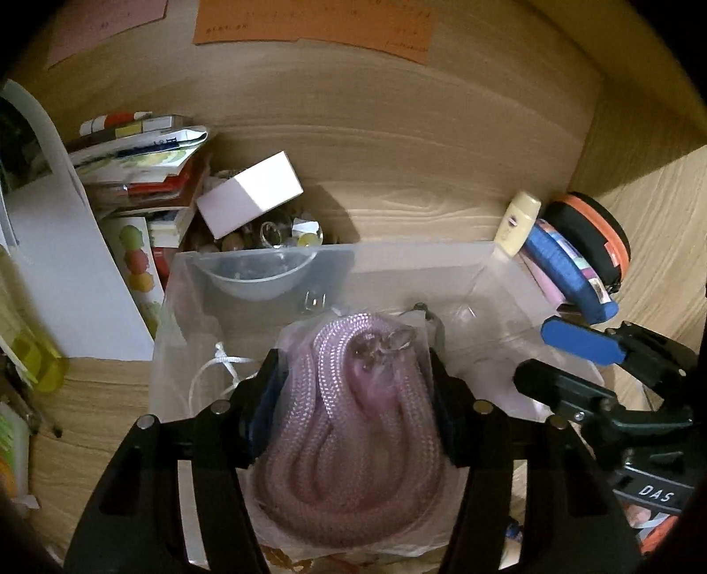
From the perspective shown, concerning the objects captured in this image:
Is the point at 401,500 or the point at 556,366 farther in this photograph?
the point at 556,366

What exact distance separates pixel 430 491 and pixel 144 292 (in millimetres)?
192

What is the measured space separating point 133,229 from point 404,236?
282mm

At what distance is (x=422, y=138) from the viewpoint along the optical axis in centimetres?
24.2

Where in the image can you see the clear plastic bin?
[398, 261]

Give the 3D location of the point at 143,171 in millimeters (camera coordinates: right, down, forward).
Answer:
(-106, -58, 98)

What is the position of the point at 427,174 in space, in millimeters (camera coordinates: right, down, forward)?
(83, -122, 274)

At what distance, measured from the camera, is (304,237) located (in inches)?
8.10

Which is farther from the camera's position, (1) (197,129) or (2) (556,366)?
(2) (556,366)

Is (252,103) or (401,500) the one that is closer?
(401,500)

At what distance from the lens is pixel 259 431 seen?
7.2 cm

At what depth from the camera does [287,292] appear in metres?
0.195

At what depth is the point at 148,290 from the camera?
144 mm

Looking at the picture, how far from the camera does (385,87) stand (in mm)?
197

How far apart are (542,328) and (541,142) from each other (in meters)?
0.294

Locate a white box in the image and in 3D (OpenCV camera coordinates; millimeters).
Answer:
[252, 194], at (-68, -61, 168)

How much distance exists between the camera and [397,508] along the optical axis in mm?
61

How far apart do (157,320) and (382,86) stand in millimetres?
268

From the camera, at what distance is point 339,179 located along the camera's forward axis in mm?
254
